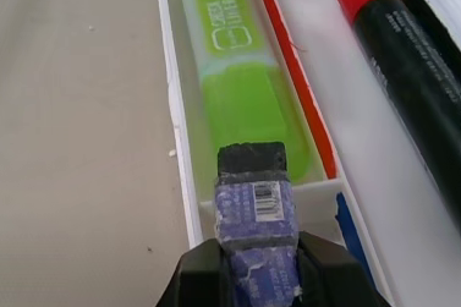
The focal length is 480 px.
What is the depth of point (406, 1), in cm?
17.3
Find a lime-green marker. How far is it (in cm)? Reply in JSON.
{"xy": [247, 98], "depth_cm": 13.5}
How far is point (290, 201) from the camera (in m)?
0.098
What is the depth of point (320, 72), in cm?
17.1
